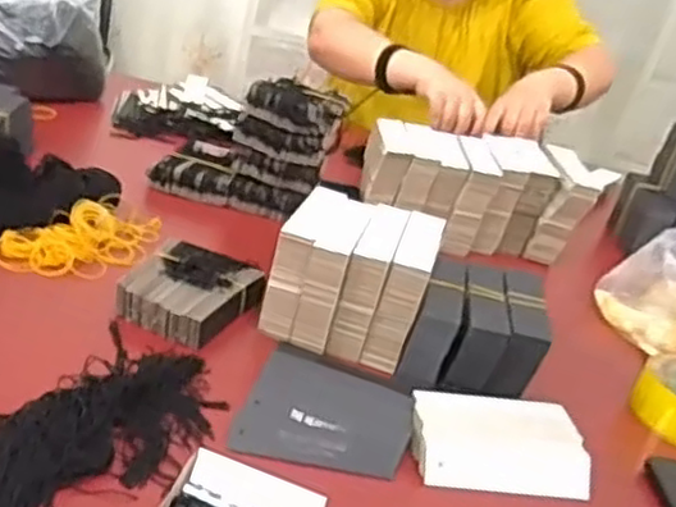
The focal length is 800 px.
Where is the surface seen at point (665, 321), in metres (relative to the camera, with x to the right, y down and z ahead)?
(0.309, 0.073, 0.917)

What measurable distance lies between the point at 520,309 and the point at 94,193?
468 millimetres

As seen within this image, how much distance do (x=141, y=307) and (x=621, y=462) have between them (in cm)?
42.7

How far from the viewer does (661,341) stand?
91.3 cm

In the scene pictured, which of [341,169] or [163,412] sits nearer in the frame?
[163,412]

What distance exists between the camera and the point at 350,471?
61.6cm

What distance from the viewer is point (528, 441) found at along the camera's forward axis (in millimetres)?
683

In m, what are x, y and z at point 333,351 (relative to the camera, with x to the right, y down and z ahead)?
(-0.009, 0.092, 0.771)

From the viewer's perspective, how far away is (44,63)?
1.171m

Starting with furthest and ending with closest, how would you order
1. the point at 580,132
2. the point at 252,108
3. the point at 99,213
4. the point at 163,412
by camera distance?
the point at 580,132, the point at 252,108, the point at 99,213, the point at 163,412

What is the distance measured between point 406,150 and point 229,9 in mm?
1181

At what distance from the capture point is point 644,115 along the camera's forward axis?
2.062m

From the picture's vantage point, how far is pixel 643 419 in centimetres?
80.4

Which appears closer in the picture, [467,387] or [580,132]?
[467,387]

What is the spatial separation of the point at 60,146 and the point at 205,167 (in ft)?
0.859

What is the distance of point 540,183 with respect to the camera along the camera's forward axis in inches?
41.28

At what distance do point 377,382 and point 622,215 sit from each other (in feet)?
1.929

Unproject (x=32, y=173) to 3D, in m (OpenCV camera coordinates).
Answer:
(-0.340, -0.093, 0.859)

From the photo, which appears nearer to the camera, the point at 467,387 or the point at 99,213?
the point at 467,387

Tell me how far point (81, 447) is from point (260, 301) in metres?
0.273

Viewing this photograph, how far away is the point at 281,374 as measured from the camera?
0.705 metres

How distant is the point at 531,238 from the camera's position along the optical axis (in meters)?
1.069

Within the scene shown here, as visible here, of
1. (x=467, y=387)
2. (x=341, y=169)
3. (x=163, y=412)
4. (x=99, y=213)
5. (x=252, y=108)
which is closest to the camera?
(x=163, y=412)
